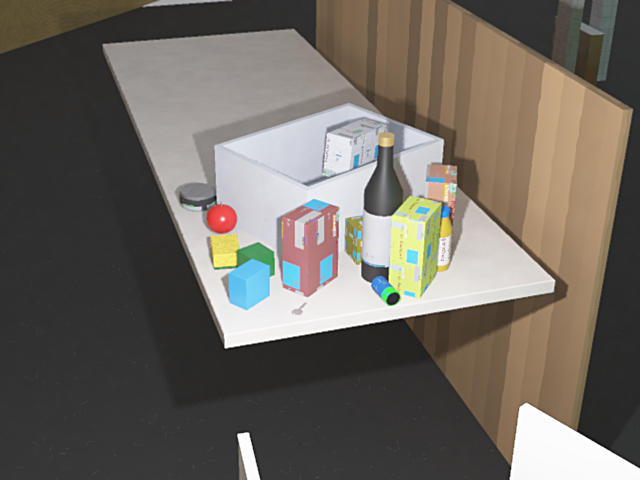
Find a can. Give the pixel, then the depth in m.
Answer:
(198, 197), 2.175 m

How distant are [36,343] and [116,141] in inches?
61.48

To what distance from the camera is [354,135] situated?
210.0 centimetres

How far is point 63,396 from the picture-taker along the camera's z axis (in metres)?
2.684

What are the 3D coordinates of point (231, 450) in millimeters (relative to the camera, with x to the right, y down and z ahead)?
(-227, 539, 2496)

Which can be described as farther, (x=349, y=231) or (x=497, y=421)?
(x=497, y=421)

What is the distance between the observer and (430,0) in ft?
8.318

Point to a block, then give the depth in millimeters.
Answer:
[249,284], 1810 millimeters

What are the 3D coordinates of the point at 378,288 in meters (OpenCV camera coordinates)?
(0.112, 0.093, 1.860)

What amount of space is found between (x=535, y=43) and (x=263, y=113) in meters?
3.322

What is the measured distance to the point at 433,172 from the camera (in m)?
1.999

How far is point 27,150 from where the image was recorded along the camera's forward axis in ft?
13.719

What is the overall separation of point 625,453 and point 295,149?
1.161 m

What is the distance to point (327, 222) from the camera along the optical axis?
6.069ft

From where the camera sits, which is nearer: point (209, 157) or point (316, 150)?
point (316, 150)

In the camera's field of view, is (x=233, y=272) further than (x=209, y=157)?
No

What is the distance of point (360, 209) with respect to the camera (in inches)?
79.89

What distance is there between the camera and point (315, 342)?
9.610 feet

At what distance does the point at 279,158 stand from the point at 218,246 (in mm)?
335
